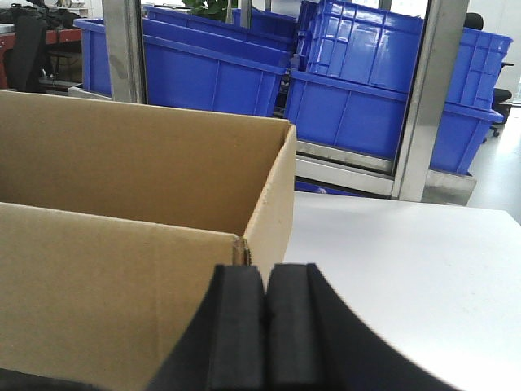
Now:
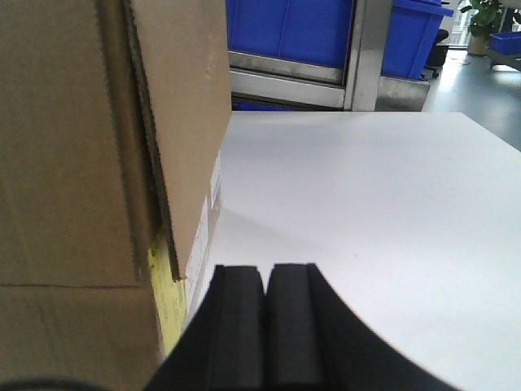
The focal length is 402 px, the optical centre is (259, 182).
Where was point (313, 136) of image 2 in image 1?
[360, 226]
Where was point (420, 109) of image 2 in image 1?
[466, 201]
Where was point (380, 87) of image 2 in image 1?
[428, 179]
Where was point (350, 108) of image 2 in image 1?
[397, 197]
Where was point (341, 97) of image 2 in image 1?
[389, 186]
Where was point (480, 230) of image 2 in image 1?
[504, 349]
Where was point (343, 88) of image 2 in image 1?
[392, 178]
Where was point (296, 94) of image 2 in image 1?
[348, 180]
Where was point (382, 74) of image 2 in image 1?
[430, 168]
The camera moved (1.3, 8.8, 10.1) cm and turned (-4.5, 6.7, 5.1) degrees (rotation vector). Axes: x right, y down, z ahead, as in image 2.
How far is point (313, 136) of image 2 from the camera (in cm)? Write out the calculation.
Match in image 1: (360, 226)
Lens distortion: small
Corrected for the turn = (360, 226) rotated by (4.5, -6.7, -5.1) degrees = (313, 187)
Disparity in y = 187 - 136 = 51 px
Pixels from centre = 187 - 182 = 5 px
Depth = (focal length · move down - pixels from centre · move ahead) / disparity = (402 · 8.8 - 5 · 10.1) / 51 = (3537.6 - 50.5) / 51 = 3487.1 / 51 = 68.4 cm
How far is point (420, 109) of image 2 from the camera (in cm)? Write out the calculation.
Match in image 1: (466, 201)
Lens distortion: small
Corrected for the turn = (466, 201) rotated by (4.5, -6.7, -5.1) degrees = (409, 154)
Disparity in y = 154 - 109 = 45 px
Pixels from centre = 154 - 182 = -28 px
Depth = (focal length · move down - pixels from centre · move ahead) / disparity = (402 · 8.8 - (-28) · 10.1) / 45 = (3537.6 - (-282.8)) / 45 = 3820.4 / 45 = 84.9 cm
